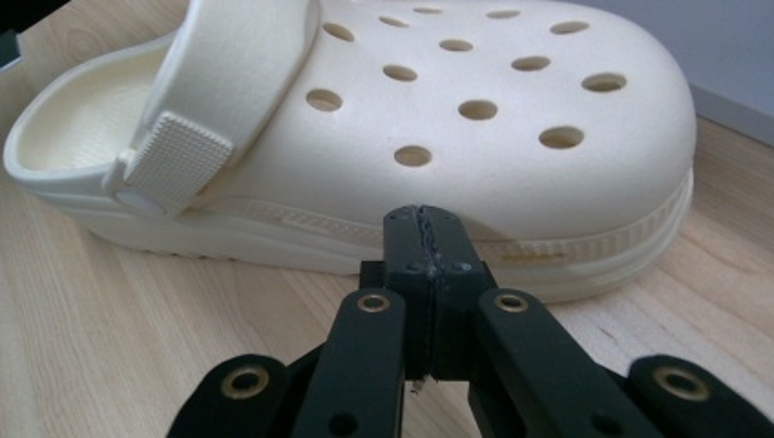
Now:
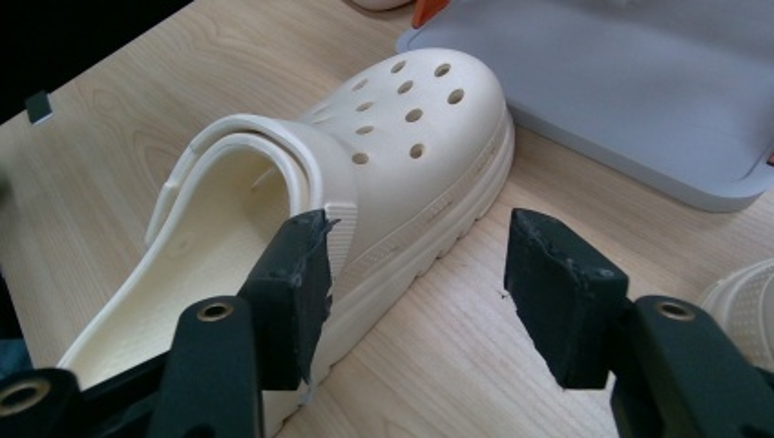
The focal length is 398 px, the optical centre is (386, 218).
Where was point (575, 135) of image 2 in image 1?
[721, 99]
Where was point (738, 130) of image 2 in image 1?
out of view
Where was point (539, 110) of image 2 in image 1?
hidden
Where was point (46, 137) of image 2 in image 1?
[11, 87]
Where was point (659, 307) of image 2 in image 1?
on the gripper
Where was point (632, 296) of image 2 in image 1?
out of view
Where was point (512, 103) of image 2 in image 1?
hidden
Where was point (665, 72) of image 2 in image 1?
out of view
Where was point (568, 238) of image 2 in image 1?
on the gripper
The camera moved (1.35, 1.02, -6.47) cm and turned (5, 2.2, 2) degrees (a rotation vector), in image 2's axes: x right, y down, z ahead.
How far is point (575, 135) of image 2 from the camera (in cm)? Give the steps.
Same point in image 1: (721, 99)
Lens distortion: small
Corrected for the turn = (721, 99) rotated by (-5, -2.2, -2) degrees = (685, 128)
Shift in x = 685 − 575 = 110 px
Pixels from centre = 685 − 386 = 299 px
Depth = (focal length × move right − pixels from centre × move ahead) / shift = (398 × 1.35 − 299 × (-6.47)) / 110 = (537.3 − (-1934.53)) / 110 = 2471.83 / 110 = 22.5 cm
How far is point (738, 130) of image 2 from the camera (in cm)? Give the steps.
Same point in image 1: out of view, so can't triangulate
Depth ≈ 20.3 cm
